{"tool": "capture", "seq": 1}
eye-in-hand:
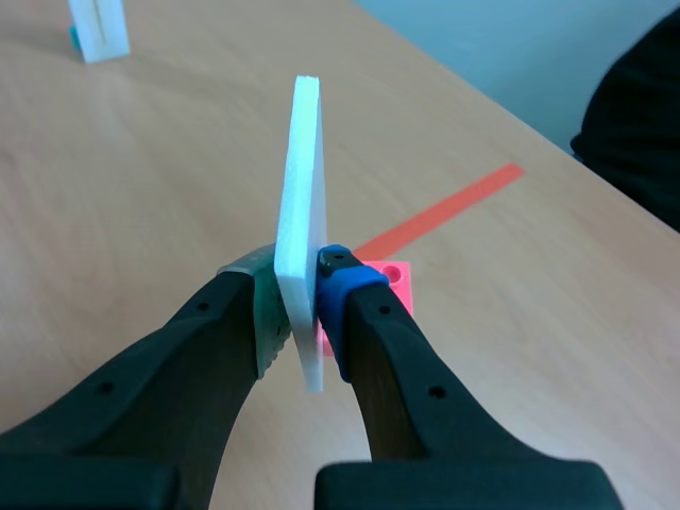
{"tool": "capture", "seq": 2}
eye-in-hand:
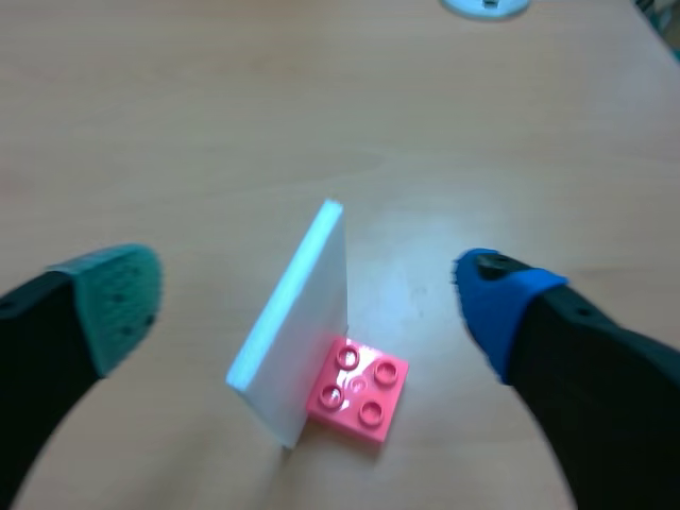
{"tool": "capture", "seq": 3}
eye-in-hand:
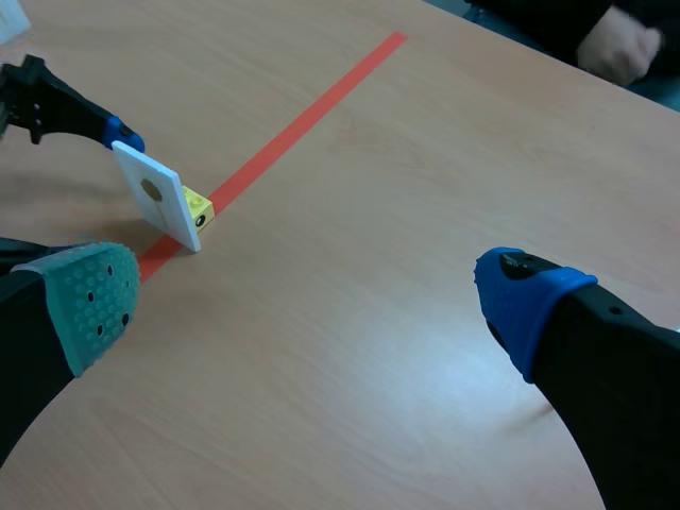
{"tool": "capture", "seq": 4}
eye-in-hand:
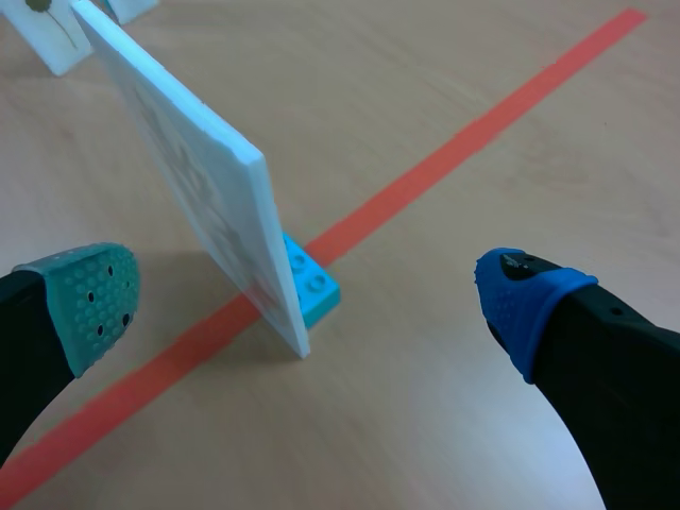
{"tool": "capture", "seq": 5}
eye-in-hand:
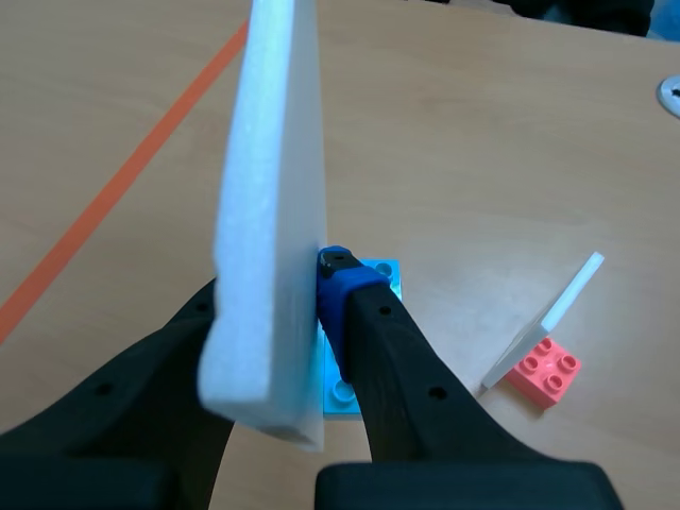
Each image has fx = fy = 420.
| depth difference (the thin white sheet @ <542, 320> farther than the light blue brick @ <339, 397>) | 32 millimetres |
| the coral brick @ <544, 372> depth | 242 millimetres |
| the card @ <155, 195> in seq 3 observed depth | 309 millimetres |
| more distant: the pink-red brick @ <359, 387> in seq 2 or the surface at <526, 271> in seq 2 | The pink-red brick @ <359, 387> in seq 2 |
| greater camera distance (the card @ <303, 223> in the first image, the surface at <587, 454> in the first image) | The surface at <587, 454> in the first image |
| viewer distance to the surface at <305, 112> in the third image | 444 millimetres |
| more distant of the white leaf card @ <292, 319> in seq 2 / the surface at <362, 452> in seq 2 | The surface at <362, 452> in seq 2 |
